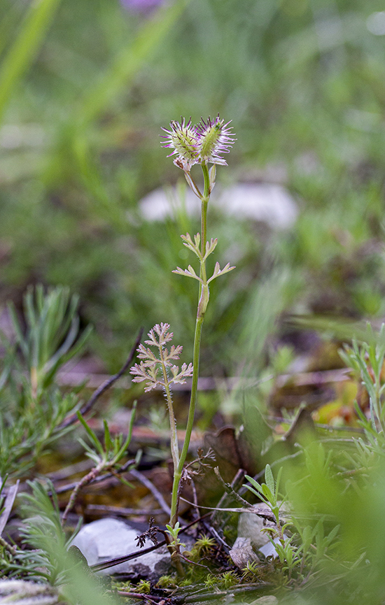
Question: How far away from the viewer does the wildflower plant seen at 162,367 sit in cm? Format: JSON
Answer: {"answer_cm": 16.5}

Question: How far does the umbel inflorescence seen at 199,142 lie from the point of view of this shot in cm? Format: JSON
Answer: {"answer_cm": 15.3}

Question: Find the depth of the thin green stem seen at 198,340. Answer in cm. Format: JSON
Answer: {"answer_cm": 15.7}

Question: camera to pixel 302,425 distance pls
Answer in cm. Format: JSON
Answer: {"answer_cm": 18.9}

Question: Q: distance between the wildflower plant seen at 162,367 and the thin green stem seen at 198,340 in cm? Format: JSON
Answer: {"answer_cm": 1.4}

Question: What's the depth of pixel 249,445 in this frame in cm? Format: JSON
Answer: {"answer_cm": 18.8}

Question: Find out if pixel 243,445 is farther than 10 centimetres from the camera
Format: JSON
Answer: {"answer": true}

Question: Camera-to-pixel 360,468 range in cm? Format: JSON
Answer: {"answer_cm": 16.4}

